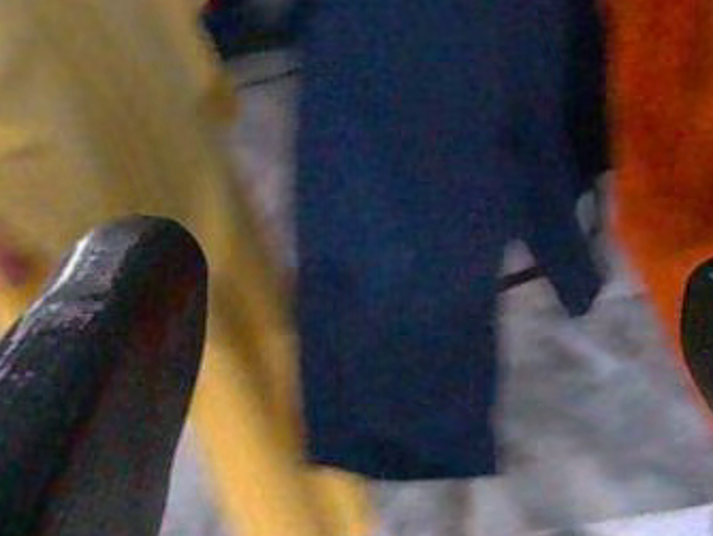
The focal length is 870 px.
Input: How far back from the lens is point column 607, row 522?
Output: About 85.5 cm from the camera.
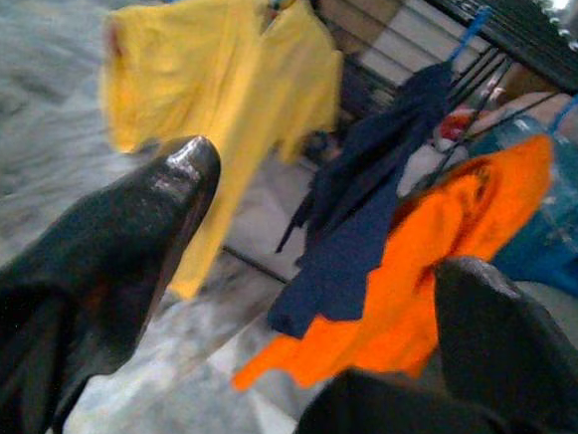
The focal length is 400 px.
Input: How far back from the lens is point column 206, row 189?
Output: About 8.3 cm from the camera.
